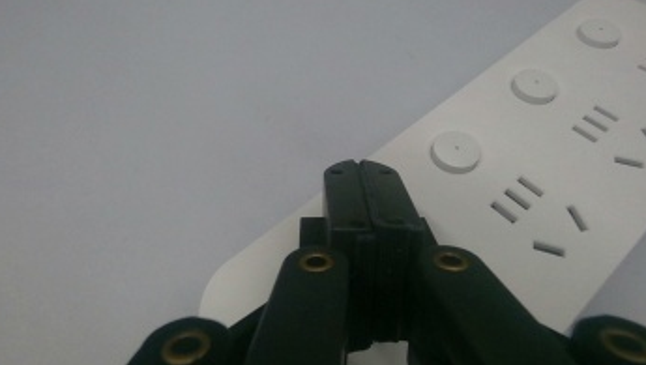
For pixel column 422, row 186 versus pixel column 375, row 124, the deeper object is pixel column 375, row 124.
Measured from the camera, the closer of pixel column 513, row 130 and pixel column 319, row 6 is pixel column 513, row 130.
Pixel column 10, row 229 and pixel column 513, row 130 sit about 18 cm from each other.
